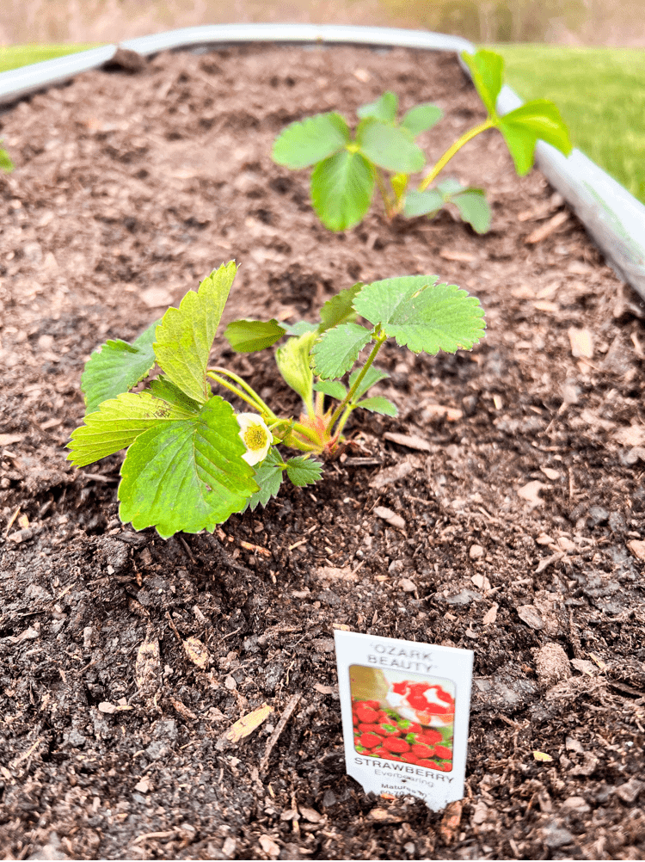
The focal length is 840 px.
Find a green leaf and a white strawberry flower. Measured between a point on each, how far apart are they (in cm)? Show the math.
Green leaf: pixel (193, 333), depth: about 34.3 cm
White strawberry flower: pixel (254, 437), depth: about 37.1 cm
Offset across the image: about 4.8 cm
Depth offset = 37.1 - 34.3 = 2.8 cm
Straight-line distance = sqrt(offset across the image^2 + depth offset^2) = sqrt(4.8^2 + 2.8^2) = 5.6 cm
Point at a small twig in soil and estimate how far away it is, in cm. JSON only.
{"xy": [279, 730], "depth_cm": 34.8}
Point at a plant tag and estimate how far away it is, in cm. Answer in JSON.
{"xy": [405, 717], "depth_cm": 31.1}
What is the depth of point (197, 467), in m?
0.338
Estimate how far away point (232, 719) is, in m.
0.352
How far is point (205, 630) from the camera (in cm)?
37.5
